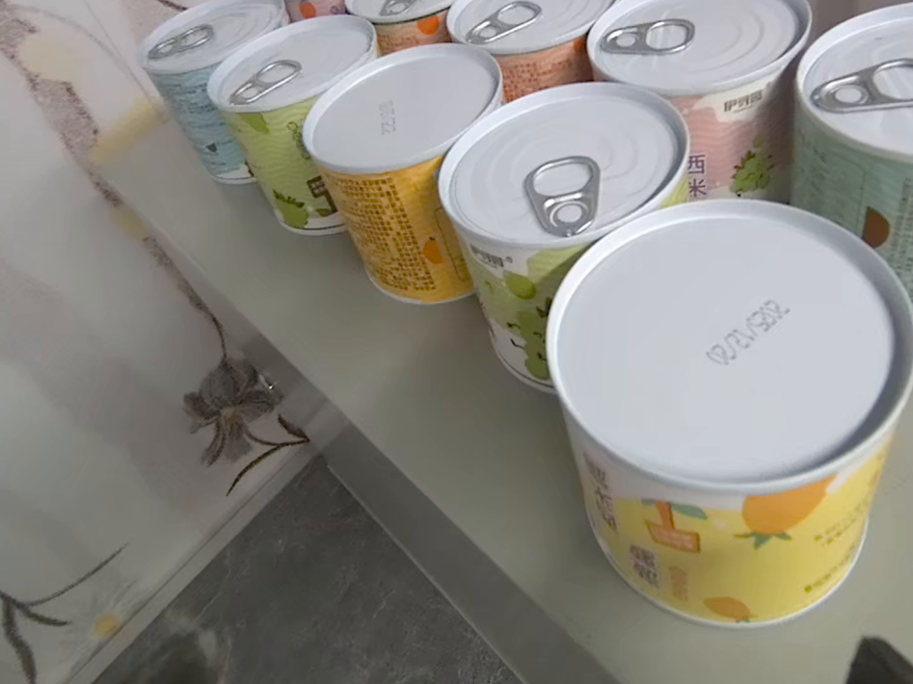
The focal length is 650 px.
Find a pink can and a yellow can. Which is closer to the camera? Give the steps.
Pink can: pixel (707, 40), depth ≈ 22.0 cm
Yellow can: pixel (732, 322), depth ≈ 13.8 cm
Compare the depths: 13.8 < 22.0
Answer: yellow can
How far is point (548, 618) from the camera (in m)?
0.17
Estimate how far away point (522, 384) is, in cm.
21.6
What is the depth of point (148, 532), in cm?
59.5
